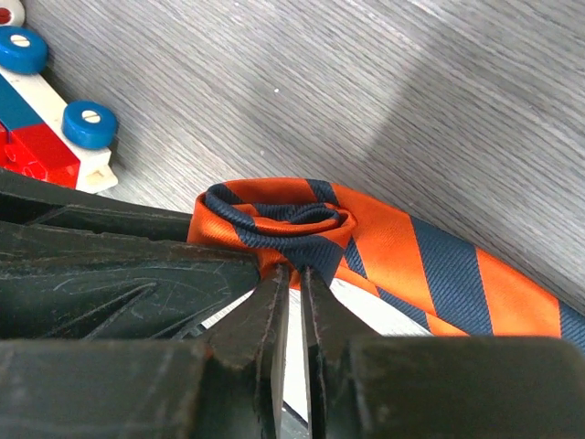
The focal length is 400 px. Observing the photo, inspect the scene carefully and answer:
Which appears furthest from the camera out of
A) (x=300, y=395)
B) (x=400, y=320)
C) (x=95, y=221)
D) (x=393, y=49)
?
(x=300, y=395)

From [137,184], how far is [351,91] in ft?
0.521

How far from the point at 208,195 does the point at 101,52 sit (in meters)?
0.145

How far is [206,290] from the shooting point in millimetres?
129

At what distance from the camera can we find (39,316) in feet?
0.349

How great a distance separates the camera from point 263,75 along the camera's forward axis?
0.550 ft

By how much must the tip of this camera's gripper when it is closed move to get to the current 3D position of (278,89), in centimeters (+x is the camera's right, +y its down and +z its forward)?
(-0.6, -7.5, 1.8)

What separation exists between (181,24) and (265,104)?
55 millimetres

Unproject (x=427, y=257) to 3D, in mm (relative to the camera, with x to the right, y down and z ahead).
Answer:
(50, 14, 146)

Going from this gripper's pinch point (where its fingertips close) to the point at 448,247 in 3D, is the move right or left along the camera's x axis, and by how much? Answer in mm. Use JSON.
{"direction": "right", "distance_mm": 57}

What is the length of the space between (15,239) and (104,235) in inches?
0.84

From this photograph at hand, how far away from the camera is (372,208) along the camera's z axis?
15.0 cm

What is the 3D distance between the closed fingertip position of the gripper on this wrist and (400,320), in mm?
65

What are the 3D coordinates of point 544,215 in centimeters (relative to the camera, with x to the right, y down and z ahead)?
(8.5, -0.1, 13.0)

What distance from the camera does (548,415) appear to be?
0.030 metres

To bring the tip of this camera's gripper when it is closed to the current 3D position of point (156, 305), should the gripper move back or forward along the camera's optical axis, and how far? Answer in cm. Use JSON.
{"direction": "back", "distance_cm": 2.6}

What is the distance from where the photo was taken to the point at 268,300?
10.3 cm

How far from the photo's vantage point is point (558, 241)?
131 mm

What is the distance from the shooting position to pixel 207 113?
0.194 m

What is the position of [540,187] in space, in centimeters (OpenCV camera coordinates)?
(8.2, -1.1, 12.8)

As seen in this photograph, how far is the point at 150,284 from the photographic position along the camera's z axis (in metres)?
0.117

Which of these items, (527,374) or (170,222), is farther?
(170,222)

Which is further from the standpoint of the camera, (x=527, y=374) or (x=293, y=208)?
(x=293, y=208)

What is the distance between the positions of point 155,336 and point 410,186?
0.350 feet

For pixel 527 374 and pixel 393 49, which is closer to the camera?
pixel 527 374

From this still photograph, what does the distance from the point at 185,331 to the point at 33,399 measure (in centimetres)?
10.9

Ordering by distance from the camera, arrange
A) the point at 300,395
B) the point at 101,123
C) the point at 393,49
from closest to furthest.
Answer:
the point at 393,49 → the point at 101,123 → the point at 300,395
